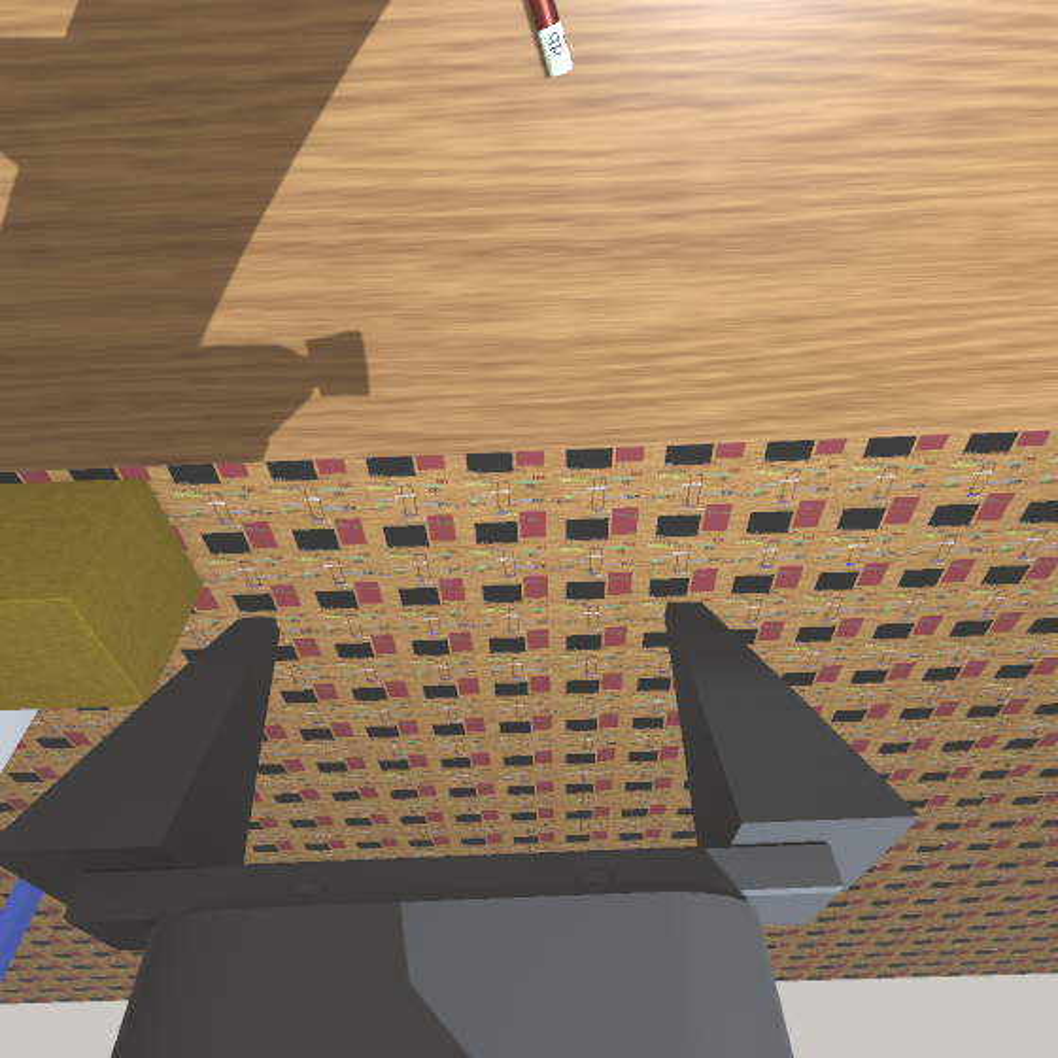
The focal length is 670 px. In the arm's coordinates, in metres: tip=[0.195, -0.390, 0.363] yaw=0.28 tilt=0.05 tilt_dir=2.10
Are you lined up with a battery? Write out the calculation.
Battery: at (550, 36)
Where the gripper would land: (498, 170)
Offset right in the image ≈ 0.026 m
Offset up in the image ≈ 0.054 m
Image right, in the arm's axes = (cos(yaw), sin(yaw)) = (cos(0.28), sin(0.28)) = (0.961, 0.276)
Image up, in the arm's axes = (-sin(yaw), cos(yaw)) = (-0.276, 0.961)
Move = offset right × image right + offset up × image up = 0.026 × (0.961, 0.276) + 0.054 × (-0.276, 0.961) = (0.010, 0.059) m
Goal = tip + move = (0.195, -0.390) + (0.010, 0.059) = (0.205, -0.331) m
Distance to move = √(0.010² + 0.059²) = 0.060 m
Lined up (within 0.02 m)? 0.060 ≥ 0.02, so no
